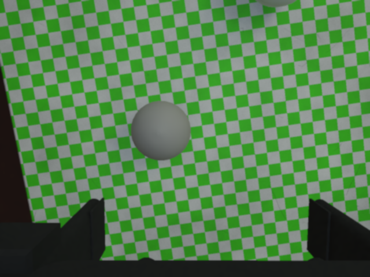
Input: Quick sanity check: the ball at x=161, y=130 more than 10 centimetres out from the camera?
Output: yes
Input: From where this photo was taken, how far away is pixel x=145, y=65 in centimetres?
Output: 28.5 centimetres
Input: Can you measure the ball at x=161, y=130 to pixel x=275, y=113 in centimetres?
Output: 11.6 centimetres
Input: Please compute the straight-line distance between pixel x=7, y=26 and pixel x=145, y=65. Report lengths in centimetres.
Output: 12.9 centimetres
